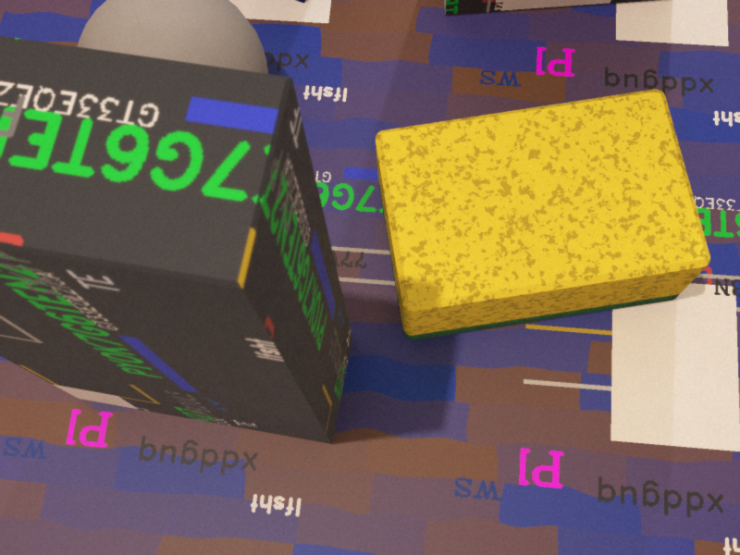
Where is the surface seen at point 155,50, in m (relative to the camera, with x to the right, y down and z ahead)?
(-0.068, -0.072, 0.291)

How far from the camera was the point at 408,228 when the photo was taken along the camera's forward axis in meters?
0.296

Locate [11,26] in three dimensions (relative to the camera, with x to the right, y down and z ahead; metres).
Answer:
(-0.145, -0.102, 0.373)

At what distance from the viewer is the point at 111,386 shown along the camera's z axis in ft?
0.914

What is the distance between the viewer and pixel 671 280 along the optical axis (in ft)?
0.985

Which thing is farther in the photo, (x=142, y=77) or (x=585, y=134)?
(x=585, y=134)

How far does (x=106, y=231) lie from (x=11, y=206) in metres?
0.017

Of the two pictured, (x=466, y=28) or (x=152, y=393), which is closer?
(x=152, y=393)

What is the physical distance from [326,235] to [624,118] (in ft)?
0.428

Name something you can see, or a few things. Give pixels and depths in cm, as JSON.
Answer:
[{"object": "sponge", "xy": [537, 214], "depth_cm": 29.6}]

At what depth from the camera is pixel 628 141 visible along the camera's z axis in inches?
11.92

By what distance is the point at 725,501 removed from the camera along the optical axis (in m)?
0.305

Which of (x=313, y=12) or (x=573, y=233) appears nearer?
(x=573, y=233)

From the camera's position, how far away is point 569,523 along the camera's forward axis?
0.305m

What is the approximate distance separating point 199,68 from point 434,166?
15.4 centimetres

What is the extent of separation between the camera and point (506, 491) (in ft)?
1.013

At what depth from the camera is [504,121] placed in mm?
307
